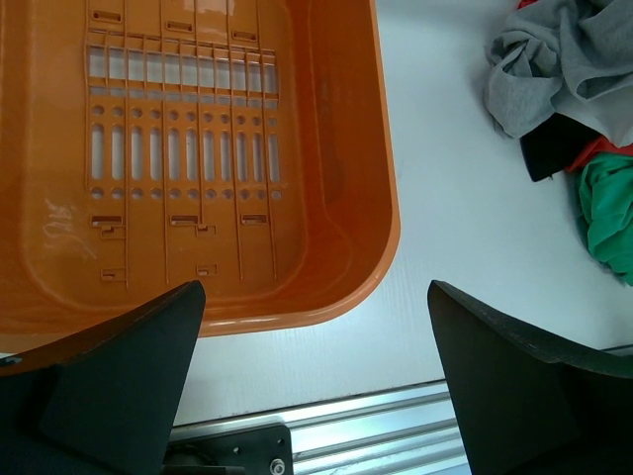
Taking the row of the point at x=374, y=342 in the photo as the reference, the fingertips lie above it.
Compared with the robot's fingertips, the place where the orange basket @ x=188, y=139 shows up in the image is higher.
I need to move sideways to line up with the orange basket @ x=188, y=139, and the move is 122 millimeters left.
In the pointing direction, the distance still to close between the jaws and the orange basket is 227 millimeters.
